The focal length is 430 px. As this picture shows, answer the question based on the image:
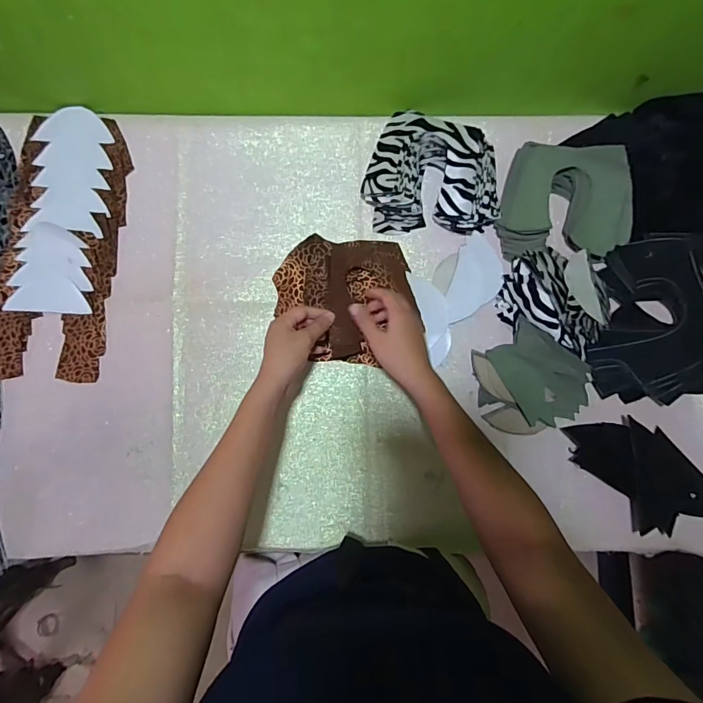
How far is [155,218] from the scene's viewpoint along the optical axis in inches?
23.65

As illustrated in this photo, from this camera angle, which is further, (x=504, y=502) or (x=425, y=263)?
(x=425, y=263)

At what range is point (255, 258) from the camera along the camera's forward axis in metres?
0.598

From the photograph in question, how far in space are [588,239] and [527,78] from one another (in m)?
0.233

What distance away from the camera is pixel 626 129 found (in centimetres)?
59.8

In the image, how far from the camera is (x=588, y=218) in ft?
1.949

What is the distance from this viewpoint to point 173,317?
586mm

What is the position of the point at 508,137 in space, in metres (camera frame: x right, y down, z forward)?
(0.234, -0.318, 0.642)

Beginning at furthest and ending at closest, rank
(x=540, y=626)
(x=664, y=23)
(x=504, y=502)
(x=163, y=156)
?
(x=163, y=156) > (x=664, y=23) > (x=504, y=502) > (x=540, y=626)

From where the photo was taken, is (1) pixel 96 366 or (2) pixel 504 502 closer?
(2) pixel 504 502

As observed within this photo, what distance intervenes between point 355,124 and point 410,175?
0.406 feet

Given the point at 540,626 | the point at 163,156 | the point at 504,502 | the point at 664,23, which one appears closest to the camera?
the point at 540,626

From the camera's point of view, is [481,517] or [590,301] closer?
[481,517]

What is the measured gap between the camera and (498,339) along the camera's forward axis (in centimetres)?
59.1

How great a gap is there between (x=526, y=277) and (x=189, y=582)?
51.4 centimetres

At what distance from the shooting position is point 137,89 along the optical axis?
1.926 ft

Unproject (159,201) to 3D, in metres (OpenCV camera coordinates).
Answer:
(-0.269, -0.210, 0.604)

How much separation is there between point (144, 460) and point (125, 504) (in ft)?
0.189

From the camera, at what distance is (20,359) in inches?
22.71

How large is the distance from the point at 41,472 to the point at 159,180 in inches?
16.71

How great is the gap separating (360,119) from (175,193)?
0.285m

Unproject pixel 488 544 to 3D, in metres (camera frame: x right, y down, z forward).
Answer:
(0.129, 0.182, 0.405)

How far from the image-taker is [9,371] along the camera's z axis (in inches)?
22.52
